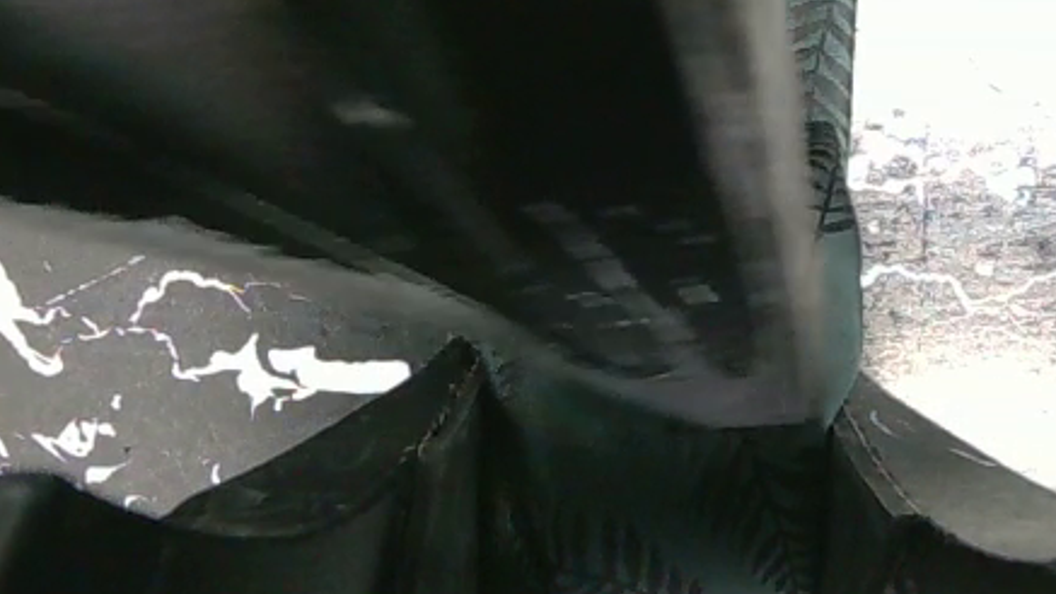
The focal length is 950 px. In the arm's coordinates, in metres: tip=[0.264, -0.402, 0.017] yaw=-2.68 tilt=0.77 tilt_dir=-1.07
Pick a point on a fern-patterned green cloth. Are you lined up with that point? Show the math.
Fern-patterned green cloth: at (639, 517)
Going straight down, the gripper lands at: (660, 336)
Offset right in the image ≈ 0.000 m
Offset up in the image ≈ -0.009 m
Image right, in the arm's axes = (cos(yaw), sin(yaw)) = (cos(-2.68), sin(-2.68)) = (-0.895, -0.445)
Image up, in the arm's axes = (-sin(yaw), cos(yaw)) = (0.445, -0.895)
Move = offset right × image right + offset up × image up = 0.000 × (-0.895, -0.445) + (-0.009) × (0.445, -0.895) = (-0.004, 0.008) m
Goal = tip + move = (0.264, -0.402) + (-0.004, 0.008) = (0.260, -0.394) m
Distance to move = √((-0.004)² + 0.008²) = 0.009 m
Lined up (within 0.02 m)? 0.009 < 0.02, so yes
